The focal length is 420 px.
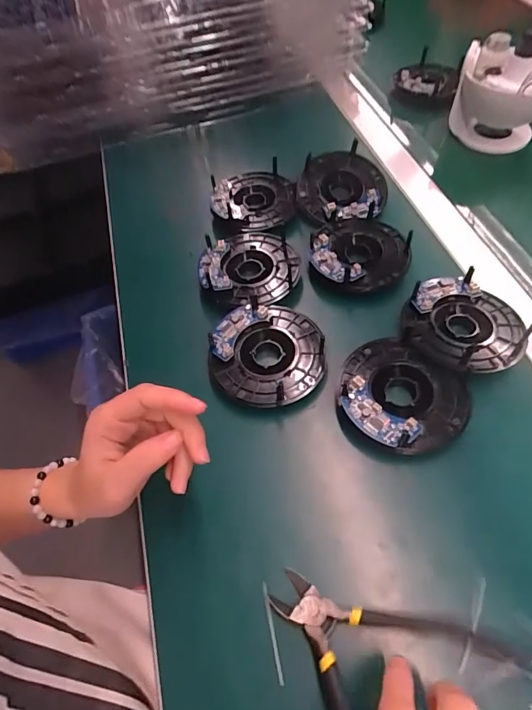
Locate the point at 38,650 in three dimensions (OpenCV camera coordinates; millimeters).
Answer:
(-120, 155, 218)

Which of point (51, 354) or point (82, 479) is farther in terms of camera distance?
point (51, 354)

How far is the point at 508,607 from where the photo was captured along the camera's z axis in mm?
262

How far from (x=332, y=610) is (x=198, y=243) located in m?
0.504

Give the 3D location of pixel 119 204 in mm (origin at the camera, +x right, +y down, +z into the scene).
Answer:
(-221, -227, 625)

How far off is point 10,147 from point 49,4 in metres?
0.198

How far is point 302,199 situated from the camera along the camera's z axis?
476 mm

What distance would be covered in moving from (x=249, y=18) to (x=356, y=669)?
686mm

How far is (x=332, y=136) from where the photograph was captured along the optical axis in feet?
2.147

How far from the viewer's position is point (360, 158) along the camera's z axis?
0.489 metres

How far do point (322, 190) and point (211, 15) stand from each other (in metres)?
0.270

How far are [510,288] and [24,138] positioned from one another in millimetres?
733

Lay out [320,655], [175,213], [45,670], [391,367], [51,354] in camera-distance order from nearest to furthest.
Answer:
[45,670] → [320,655] → [391,367] → [175,213] → [51,354]

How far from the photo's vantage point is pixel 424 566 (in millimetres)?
279

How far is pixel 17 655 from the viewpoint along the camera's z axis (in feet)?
0.672

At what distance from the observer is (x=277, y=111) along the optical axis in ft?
1.976

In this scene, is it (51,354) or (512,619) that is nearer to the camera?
(512,619)

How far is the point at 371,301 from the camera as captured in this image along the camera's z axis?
1.316 ft

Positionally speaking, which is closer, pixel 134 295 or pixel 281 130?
pixel 281 130

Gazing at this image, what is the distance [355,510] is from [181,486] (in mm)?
130

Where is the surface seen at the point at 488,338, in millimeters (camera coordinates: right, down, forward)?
(188, -14, 352)

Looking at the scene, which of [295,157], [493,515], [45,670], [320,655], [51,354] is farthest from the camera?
[51,354]

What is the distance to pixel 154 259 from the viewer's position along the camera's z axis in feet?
2.144
